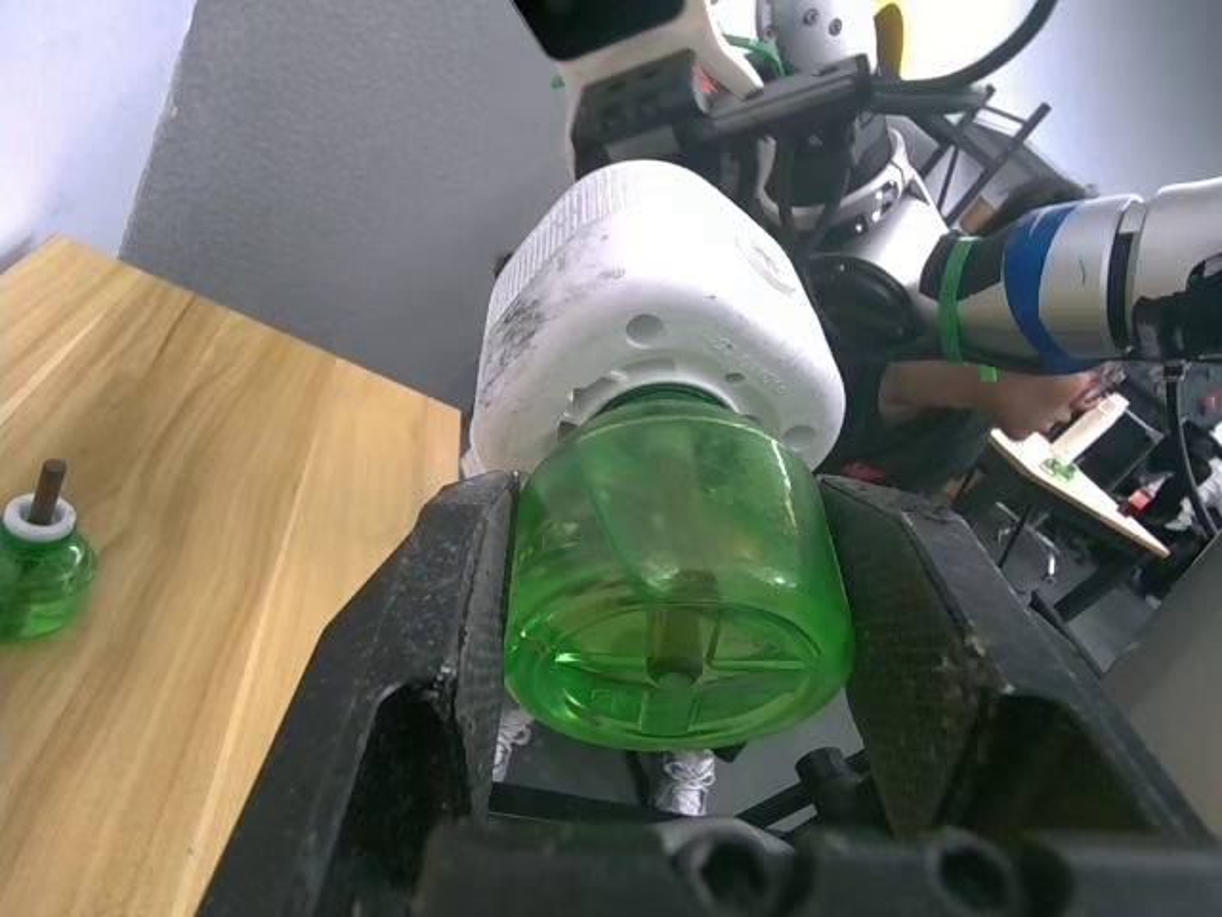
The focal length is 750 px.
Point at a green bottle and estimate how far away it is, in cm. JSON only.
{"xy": [673, 595], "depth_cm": 8.1}
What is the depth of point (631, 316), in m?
0.100
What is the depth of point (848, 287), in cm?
34.2
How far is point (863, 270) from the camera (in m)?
0.335
